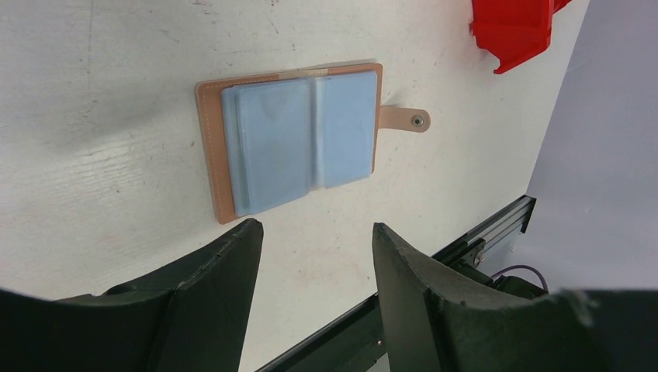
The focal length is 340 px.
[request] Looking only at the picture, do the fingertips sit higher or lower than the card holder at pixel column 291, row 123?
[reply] Lower.
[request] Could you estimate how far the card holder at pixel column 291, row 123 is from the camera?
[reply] 24.8cm.
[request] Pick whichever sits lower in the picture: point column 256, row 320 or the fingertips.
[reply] Point column 256, row 320.
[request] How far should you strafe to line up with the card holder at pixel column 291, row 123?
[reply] Left: 2.3cm.
